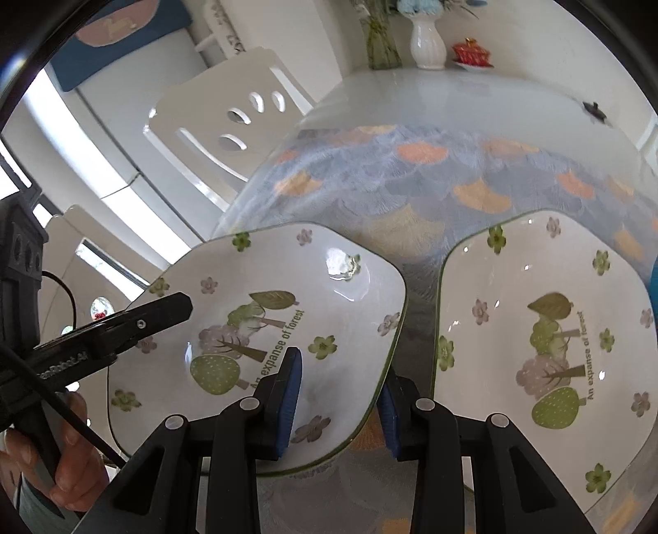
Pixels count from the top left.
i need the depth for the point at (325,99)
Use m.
Around 0.405 m.

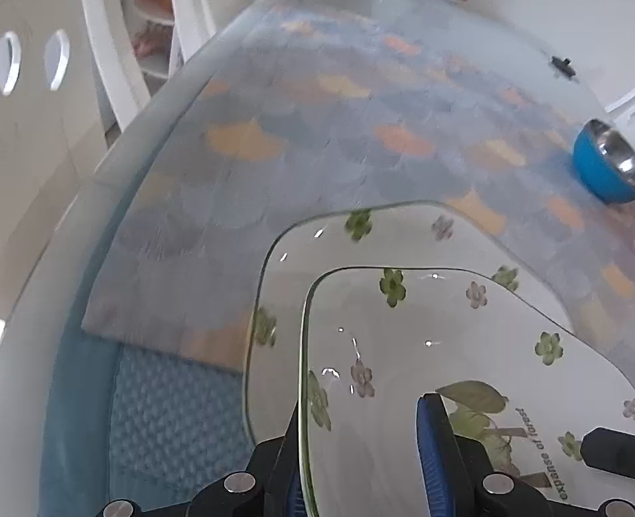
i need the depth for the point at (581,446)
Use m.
Around 0.141 m.

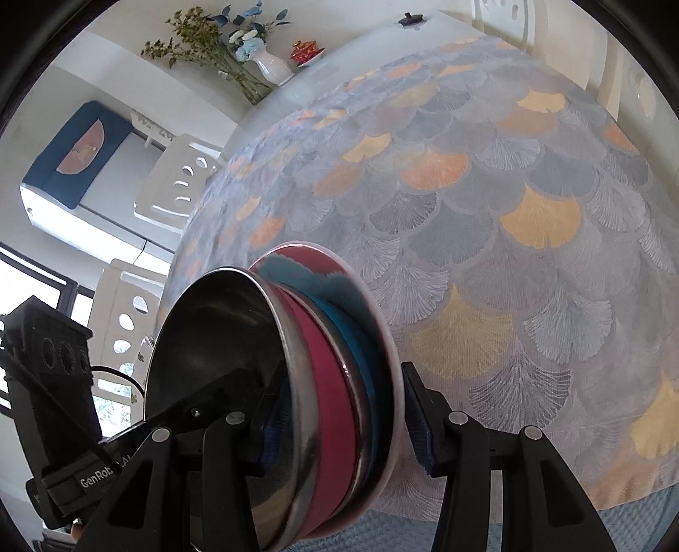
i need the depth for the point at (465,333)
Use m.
Around 0.132 m.

